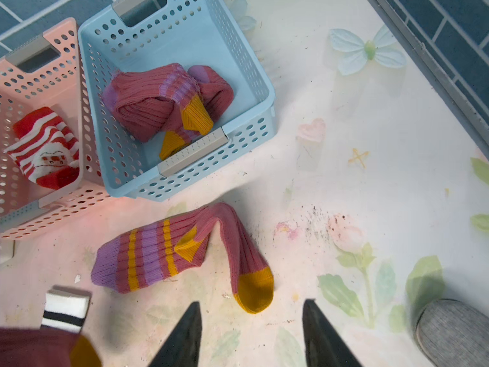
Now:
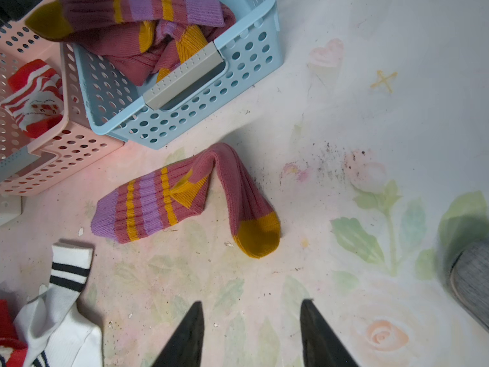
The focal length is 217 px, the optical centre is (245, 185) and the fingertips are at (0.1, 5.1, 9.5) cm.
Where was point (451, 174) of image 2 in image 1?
[413, 240]
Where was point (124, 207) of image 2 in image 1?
[126, 257]
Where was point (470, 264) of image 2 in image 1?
[429, 322]
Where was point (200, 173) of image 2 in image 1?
[203, 231]
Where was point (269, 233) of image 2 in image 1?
[264, 286]
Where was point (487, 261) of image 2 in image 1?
[442, 320]
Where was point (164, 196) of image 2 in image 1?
[166, 247]
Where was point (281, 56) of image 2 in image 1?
[275, 130]
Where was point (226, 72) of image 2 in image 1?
[229, 144]
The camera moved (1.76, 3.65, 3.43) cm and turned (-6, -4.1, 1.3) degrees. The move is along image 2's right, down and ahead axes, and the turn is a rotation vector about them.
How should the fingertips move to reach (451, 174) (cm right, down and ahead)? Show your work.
In image 1: (413, 240)
Lens distortion: small, but non-square pixels can throw off triangulation
Depth by eye ~ 19.3 cm
Right of the camera = (x - centre x) * depth / focal length = (451 - 245) * 19.3 / 217 = 18.3 cm
Down from the camera = (y - centre y) * depth / focal length = (174 - 185) * 19.3 / 217 = -1.0 cm
Offset = (right, down, depth) - fingertips = (18.3, -1.0, 19.3) - (0.1, 5.1, 9.5) = (18.2, -6.1, 9.8) cm
If I closed now, would that point be between the fingertips? no
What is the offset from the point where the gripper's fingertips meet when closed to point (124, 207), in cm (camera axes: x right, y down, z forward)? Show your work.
In image 1: (126, 257)
Lens distortion: small
With the camera's turn undone = (126, 257) rotated by (6, 4.1, -1.3) degrees = (150, 233)
Disparity in x = 150 - 124 = 26 px
Pixels from centre = 150 - 245 = -95 px
Depth = (focal length * move right - pixels from centre * move ahead) / disparity = (217 * 1.76 - (-95) * 3.43) / 26 = (381.92 - (-325.85)) / 26 = 707.77 / 26 = 27.2 cm
Right of the camera ~ -15.2 cm
Down from the camera ~ 2.6 cm
Offset = (right, down, depth) - fingertips = (-15.2, 2.6, 27.2) - (0.1, 5.1, 9.5) = (-15.3, -2.5, 17.7) cm
If I closed now, would that point be between the fingertips? no
